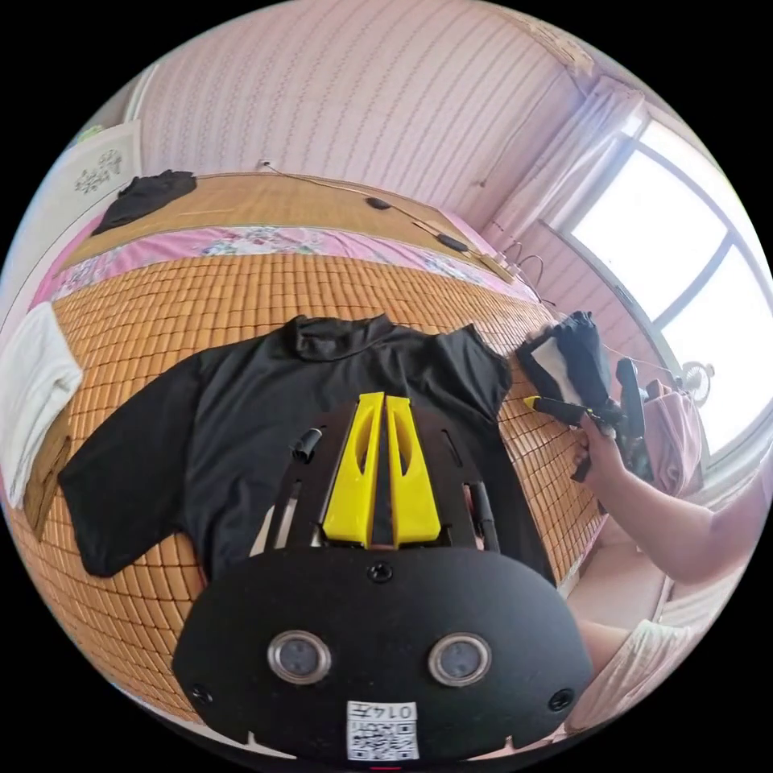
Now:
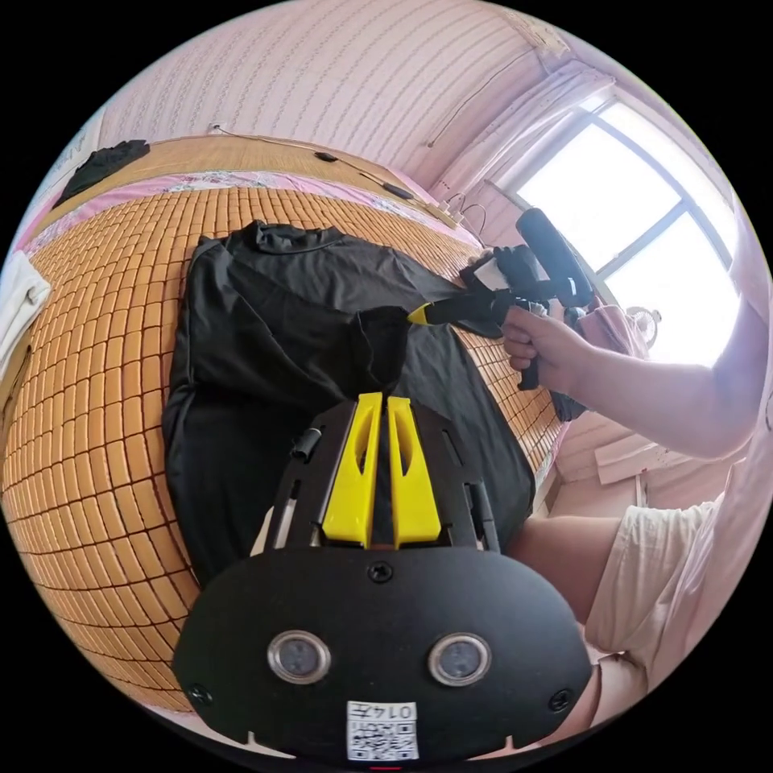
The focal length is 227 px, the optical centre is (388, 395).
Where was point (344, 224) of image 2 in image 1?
[395, 304]
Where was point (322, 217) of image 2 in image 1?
[372, 298]
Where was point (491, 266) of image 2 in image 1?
[550, 346]
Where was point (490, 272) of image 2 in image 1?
[549, 355]
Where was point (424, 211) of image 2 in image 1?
[479, 263]
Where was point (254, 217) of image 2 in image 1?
[297, 303]
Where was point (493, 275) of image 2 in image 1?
[552, 358]
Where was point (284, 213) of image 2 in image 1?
[331, 295]
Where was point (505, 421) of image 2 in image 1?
[538, 538]
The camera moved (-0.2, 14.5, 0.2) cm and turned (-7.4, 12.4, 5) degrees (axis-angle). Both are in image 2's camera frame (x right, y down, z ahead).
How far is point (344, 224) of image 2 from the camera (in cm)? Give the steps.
In image 1: (395, 304)
Lens distortion: too large to triangulate
Depth by eye ≈ 44.5 cm
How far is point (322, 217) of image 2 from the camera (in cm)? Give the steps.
In image 1: (372, 298)
Lens distortion: too large to triangulate
Depth by eye ≈ 41.5 cm
